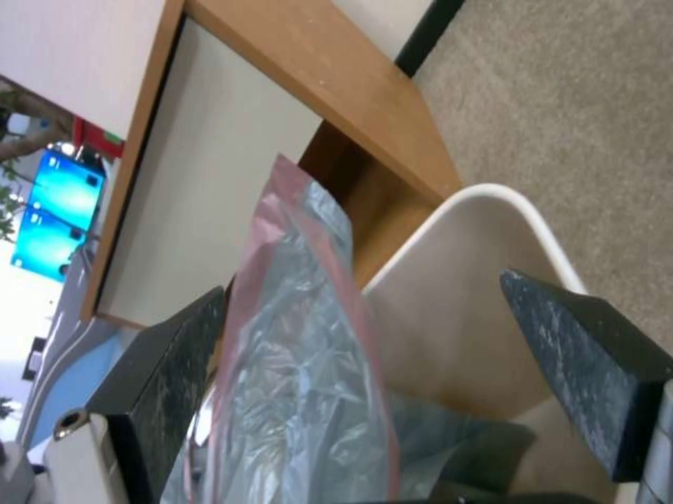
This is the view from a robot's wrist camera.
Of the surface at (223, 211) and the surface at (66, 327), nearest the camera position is the surface at (223, 211).
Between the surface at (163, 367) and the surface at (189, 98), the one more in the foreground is the surface at (163, 367).
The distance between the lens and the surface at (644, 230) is 36 centimetres.
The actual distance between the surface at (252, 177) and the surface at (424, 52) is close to 51 centimetres.
